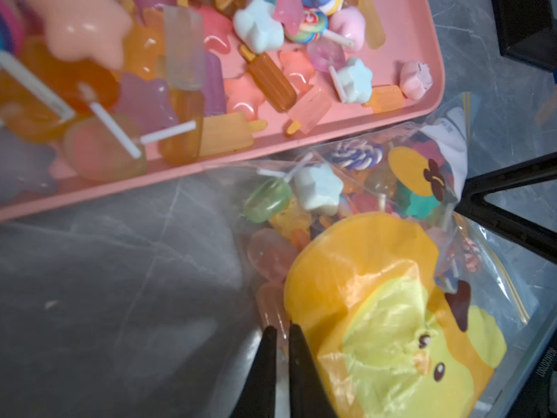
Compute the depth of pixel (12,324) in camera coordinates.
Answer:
7.5 cm
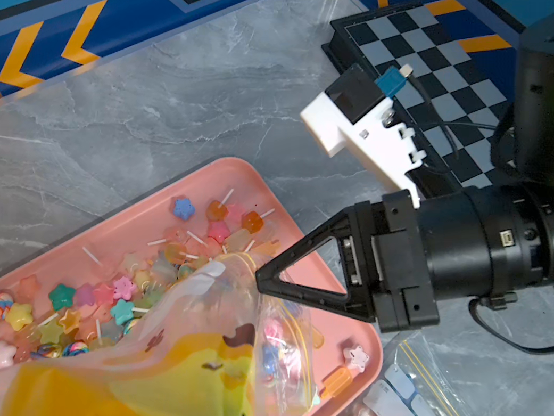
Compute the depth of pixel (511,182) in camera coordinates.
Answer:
21.4 cm
